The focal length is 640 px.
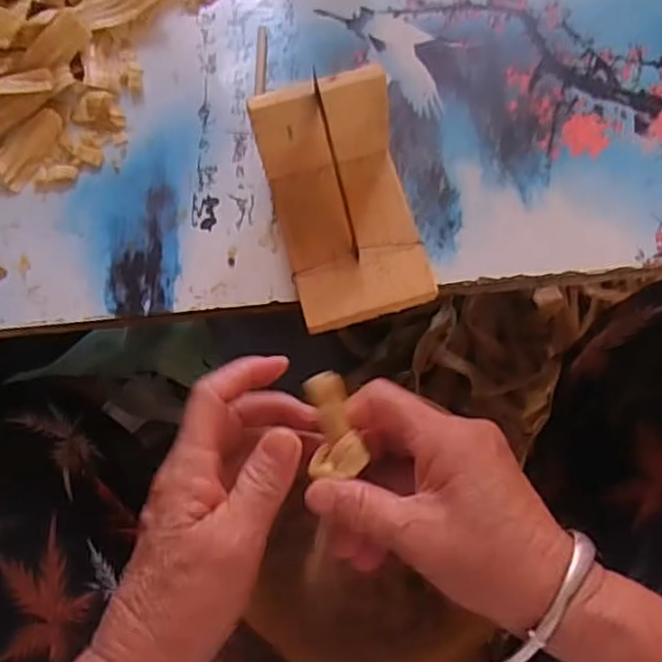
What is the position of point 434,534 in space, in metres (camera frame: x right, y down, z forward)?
(0.043, 0.085, 0.269)

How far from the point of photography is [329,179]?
14.66 inches

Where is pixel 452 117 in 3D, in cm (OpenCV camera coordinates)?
(7.6, -13.3, 40.1)

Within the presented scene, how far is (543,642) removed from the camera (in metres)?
0.253

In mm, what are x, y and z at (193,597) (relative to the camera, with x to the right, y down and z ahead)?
(-55, 107, 259)

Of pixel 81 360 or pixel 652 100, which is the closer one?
pixel 652 100

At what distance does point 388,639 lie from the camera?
618mm

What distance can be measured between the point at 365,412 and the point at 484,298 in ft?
1.493

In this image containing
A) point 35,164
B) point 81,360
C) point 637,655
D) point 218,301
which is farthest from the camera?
point 81,360

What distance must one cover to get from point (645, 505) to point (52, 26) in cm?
47.5

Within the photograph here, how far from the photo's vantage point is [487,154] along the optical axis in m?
0.388

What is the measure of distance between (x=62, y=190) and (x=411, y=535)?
0.965 feet

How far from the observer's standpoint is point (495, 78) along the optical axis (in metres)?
0.409

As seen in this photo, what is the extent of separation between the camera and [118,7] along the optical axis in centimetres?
43.5

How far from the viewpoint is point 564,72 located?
1.339 feet

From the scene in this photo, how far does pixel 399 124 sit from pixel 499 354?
1.281 ft

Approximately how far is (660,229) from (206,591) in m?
0.305

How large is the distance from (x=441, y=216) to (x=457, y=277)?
4.0 cm

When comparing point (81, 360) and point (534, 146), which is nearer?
point (534, 146)

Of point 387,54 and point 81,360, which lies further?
point 81,360

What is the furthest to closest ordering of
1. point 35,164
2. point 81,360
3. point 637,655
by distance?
point 81,360 → point 35,164 → point 637,655

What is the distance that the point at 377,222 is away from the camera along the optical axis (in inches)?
14.22

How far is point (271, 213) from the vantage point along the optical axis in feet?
1.257
